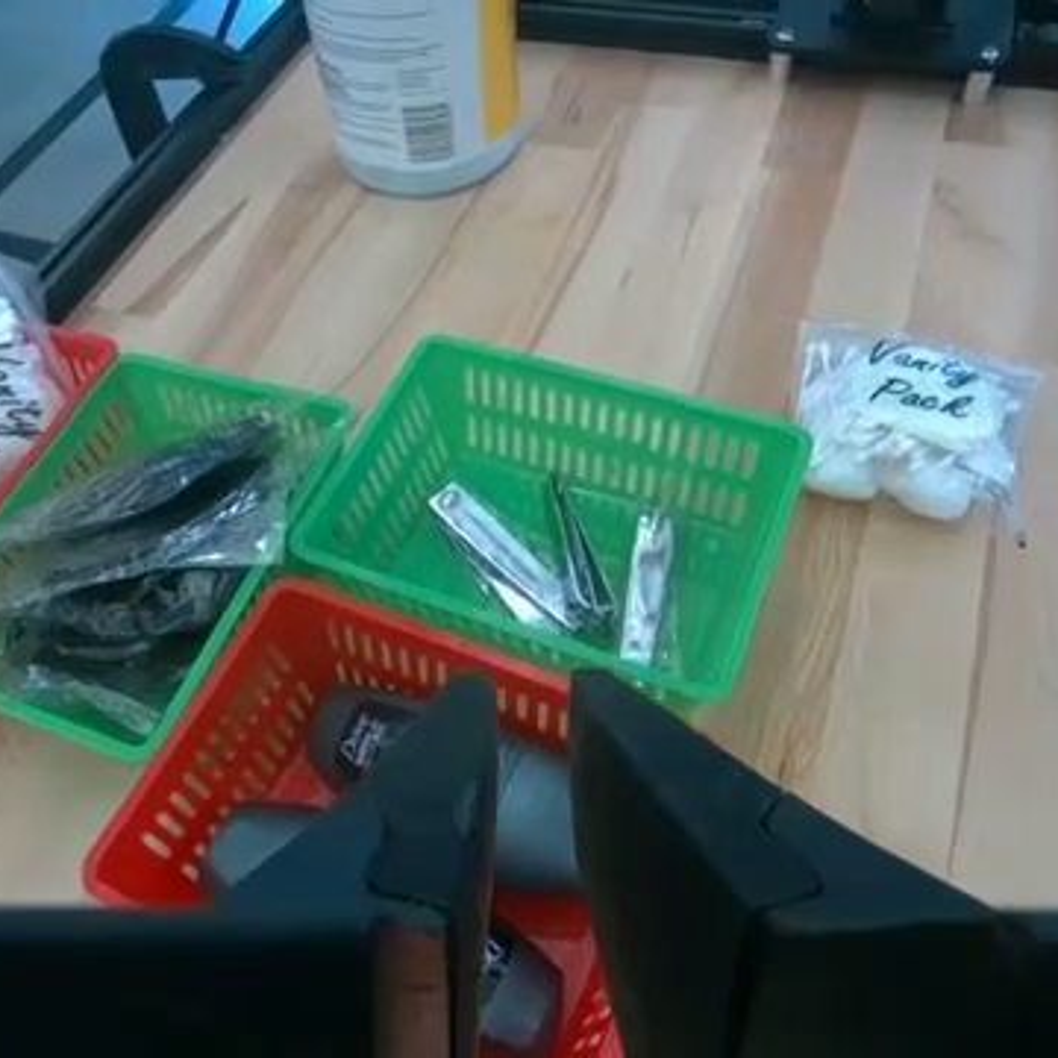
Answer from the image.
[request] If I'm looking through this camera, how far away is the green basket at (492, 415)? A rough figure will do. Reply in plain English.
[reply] The range from the camera to the green basket at (492, 415) is 39 cm.
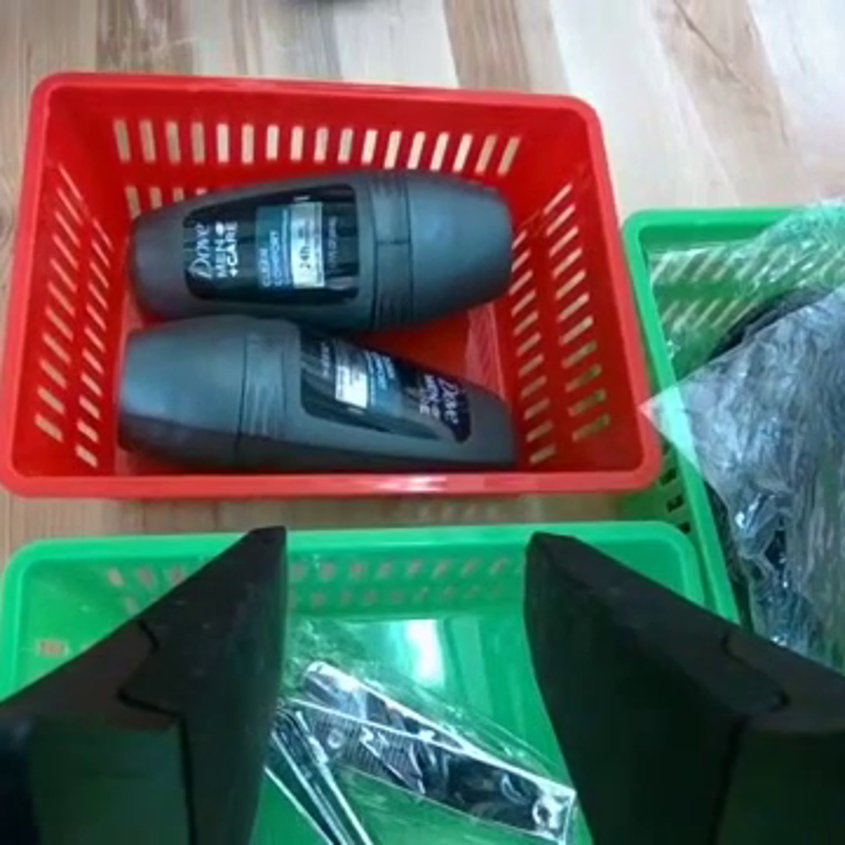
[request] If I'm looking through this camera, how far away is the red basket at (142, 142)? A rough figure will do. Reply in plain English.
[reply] The range from the camera to the red basket at (142, 142) is 21 cm.
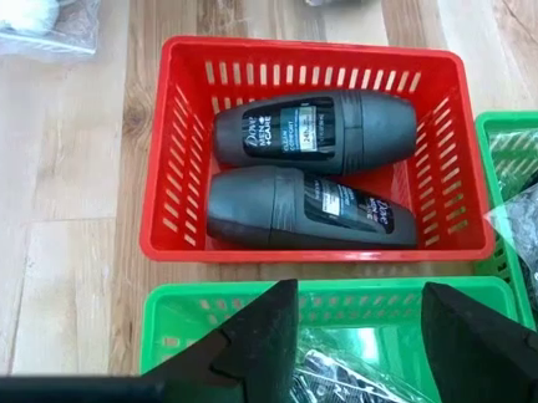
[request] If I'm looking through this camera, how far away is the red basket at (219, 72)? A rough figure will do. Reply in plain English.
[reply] The range from the camera to the red basket at (219, 72) is 21 cm.
